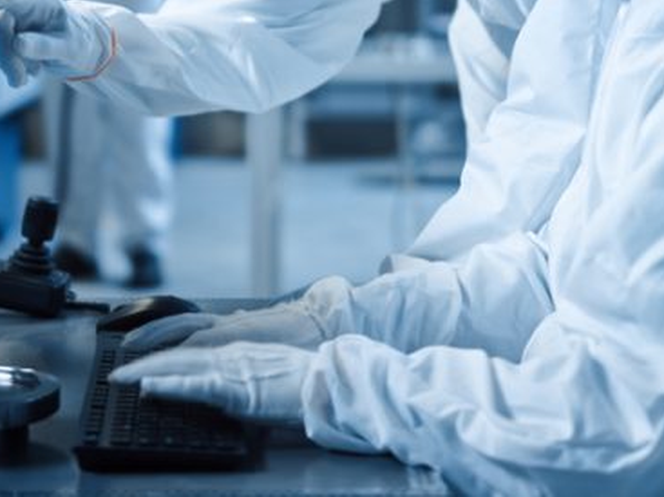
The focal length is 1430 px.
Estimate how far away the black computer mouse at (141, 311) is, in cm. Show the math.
Edges: (95, 329), (192, 301)
Physical size ≈ 9.0 cm
Apparent size = √((192 − 95)² + (329 − 301)²) = 101 px
Distance from the camera = focal length × physical size / apparent size = 1430 × 9.0 / 101 = 127.4 cm
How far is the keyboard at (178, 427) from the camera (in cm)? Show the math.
Edges: (78, 434), (263, 434)
Physical size ≈ 12.4 cm
Apparent size = 263 − 78 = 185 px
Distance from the camera = focal length × physical size / apparent size = 1430 × 12.4 / 185 = 95.8 cm
